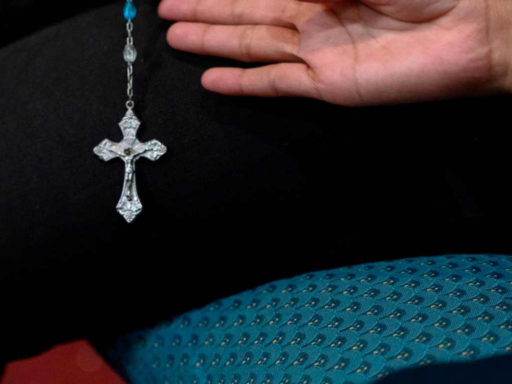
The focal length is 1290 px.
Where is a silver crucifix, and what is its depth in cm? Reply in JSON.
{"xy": [129, 160], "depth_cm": 56.3}
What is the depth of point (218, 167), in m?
0.569
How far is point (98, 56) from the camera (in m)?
0.607
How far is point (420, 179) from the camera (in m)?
0.585
